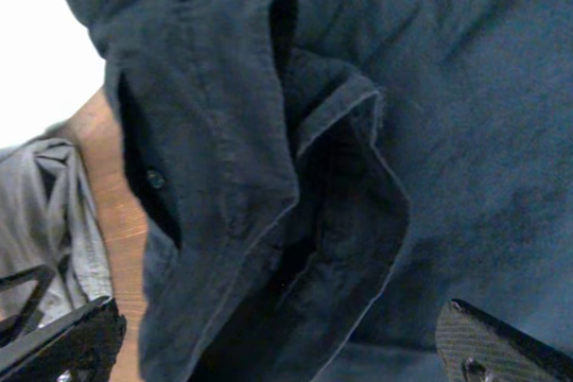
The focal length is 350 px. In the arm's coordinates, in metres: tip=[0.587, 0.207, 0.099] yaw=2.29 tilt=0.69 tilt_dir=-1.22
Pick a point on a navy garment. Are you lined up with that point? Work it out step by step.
Navy garment: at (316, 107)
Where the gripper would land if it went straight down: (397, 233)
Gap right in the image: about -0.019 m
Gap up in the image: about 0.057 m
Image right, in the arm's axes = (cos(yaw), sin(yaw)) = (cos(2.29), sin(2.29)) = (-0.659, 0.752)
Image up, in the arm's axes = (-sin(yaw), cos(yaw)) = (-0.752, -0.659)
Move = gap right * image right + gap up * image up = -0.019 * (-0.659, 0.752) + 0.057 * (-0.752, -0.659) = (-0.030, -0.052) m
Goal = tip + move = (0.587, 0.207) + (-0.030, -0.052) = (0.557, 0.155) m
Length of the move = sqrt((-0.030)^2 + (-0.052)^2) = 0.060 m
Lined up (within 0.02 m)? 0.060 >= 0.02, so no
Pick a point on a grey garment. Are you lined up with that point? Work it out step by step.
Grey garment: at (29, 227)
Where the gripper would land if it went straight down: (397, 233)
Gap right in the image: about -0.384 m
Gap up in the image: about -0.062 m
Image right, in the arm's axes = (cos(yaw), sin(yaw)) = (cos(2.29), sin(2.29)) = (-0.659, 0.752)
Image up, in the arm's axes = (-sin(yaw), cos(yaw)) = (-0.752, -0.659)
Move = gap right * image right + gap up * image up = -0.384 * (-0.659, 0.752) + (-0.062) * (-0.752, -0.659) = (0.300, -0.248) m
Goal = tip + move = (0.587, 0.207) + (0.300, -0.248) = (0.887, -0.041) m
Length of the move = sqrt(0.300^2 + (-0.248)^2) = 0.389 m
Lined up (within 0.02 m)? 0.389 >= 0.02, so no
